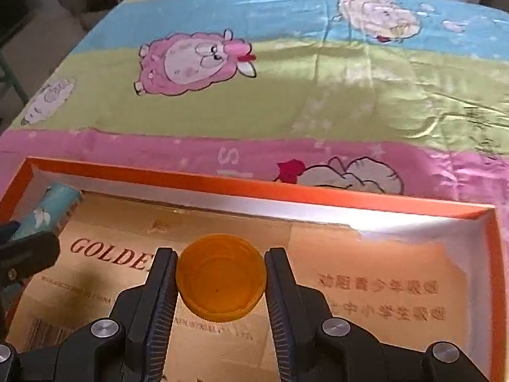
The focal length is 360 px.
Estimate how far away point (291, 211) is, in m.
0.20
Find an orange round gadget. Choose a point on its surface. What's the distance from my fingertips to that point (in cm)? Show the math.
Where the fingertips would meet: pixel (226, 265), depth ≈ 12.9 cm
Orange round gadget: pixel (222, 272), depth ≈ 11.9 cm
Forward = object depth - fingertip depth = 11.9 - 12.9 = -1.0 cm
Right of the fingertips ≈ -0.2 cm
Down from the fingertips ≈ 0.0 cm
Distance = √(forward² + right² + down²) = √((-1.0)² + (-0.2)² + 0.0²) = 1.0 cm
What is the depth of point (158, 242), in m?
0.21
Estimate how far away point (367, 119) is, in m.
0.25
